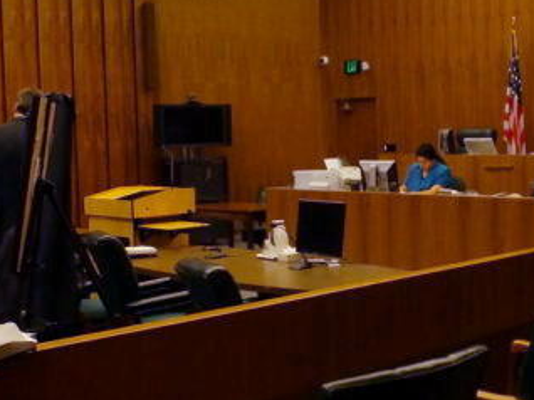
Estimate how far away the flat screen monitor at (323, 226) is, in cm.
488.1
